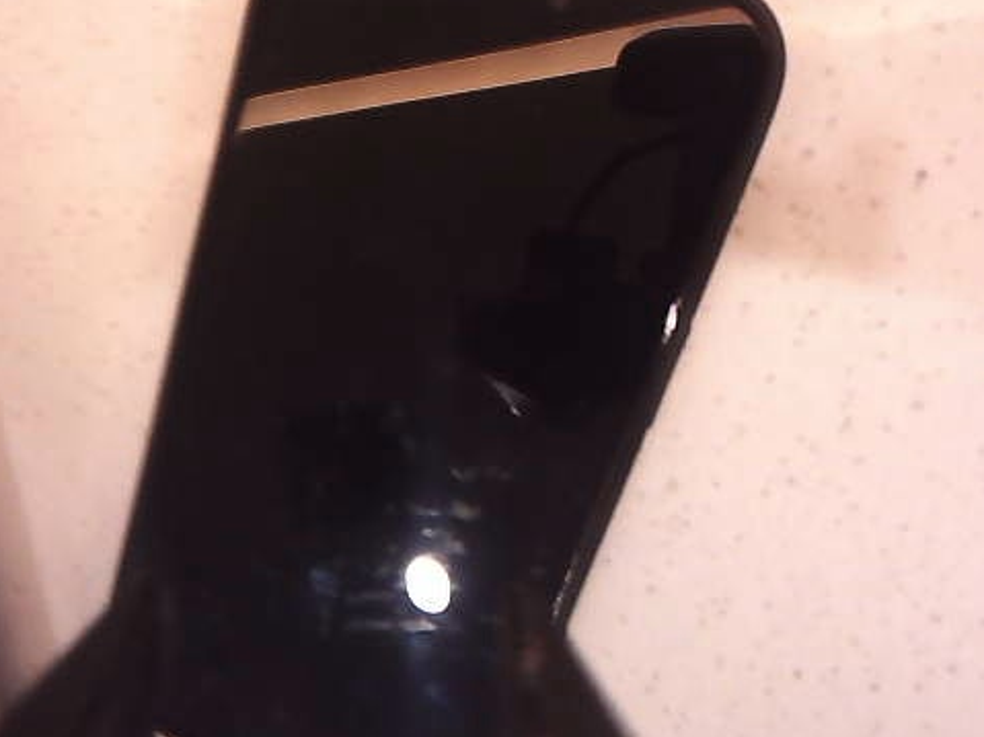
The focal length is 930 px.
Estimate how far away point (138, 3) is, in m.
0.172
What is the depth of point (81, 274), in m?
0.186
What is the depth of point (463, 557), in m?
0.158
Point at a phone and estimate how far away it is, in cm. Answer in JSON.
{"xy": [500, 113], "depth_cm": 14.2}
